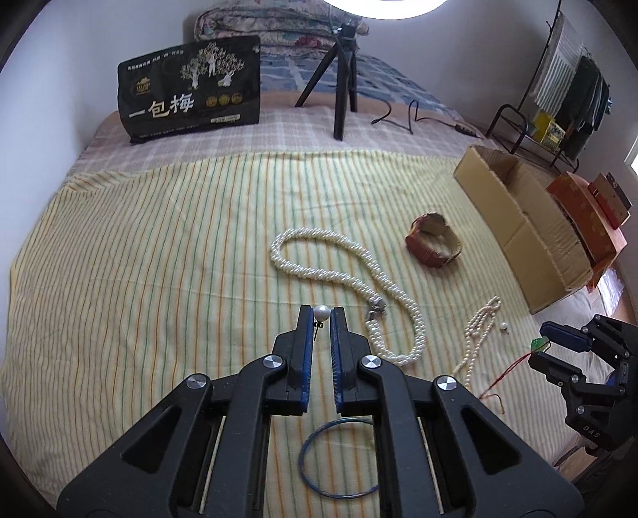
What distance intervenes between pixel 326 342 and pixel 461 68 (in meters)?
2.074

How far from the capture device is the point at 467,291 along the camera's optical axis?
0.219 m

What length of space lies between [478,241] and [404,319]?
0.160 meters

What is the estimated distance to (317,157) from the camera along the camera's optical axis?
307mm

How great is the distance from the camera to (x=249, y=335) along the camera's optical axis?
17.0cm

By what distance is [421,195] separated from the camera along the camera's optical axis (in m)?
0.296

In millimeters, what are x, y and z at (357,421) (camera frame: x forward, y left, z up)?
(142, -27, -120)

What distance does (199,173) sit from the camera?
0.848ft

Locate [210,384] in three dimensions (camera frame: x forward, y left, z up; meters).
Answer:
(0.065, 0.035, -0.043)

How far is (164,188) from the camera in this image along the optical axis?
23.7 cm

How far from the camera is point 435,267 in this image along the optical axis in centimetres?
23.0

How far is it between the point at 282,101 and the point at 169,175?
0.290 metres

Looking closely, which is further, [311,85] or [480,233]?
[311,85]

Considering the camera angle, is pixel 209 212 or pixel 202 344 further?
pixel 209 212

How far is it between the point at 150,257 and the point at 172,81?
0.276 m

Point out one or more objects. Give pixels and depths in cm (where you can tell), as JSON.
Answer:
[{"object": "pearl stud earring", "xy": [321, 314]}, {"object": "striped bedspread", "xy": [139, 259], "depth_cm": 18.4}, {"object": "thin pearl strand", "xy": [476, 331]}]

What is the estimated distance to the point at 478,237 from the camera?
0.879 ft

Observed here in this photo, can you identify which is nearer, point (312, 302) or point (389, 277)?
point (312, 302)
